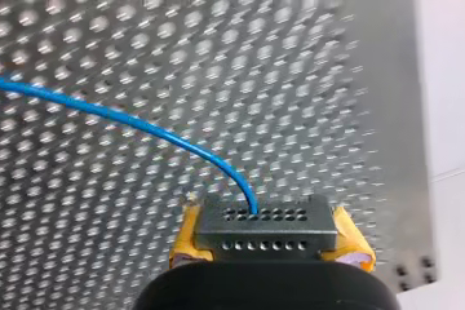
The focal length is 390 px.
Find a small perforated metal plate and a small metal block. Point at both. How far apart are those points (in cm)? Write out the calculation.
Small perforated metal plate: at (278, 80), depth ≈ 30.2 cm
Small metal block: at (289, 231), depth ≈ 11.0 cm
Difference in the image plane ≈ 8.5 cm
Depth difference = 30.2 − 11.0 = 19.2 cm
Straight-line distance = √(difference in the image plane² + depth difference²) = √(8.5² + 19.2²) = 21.0 cm
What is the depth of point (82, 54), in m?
0.277
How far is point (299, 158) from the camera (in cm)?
34.7
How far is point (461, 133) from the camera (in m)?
0.359
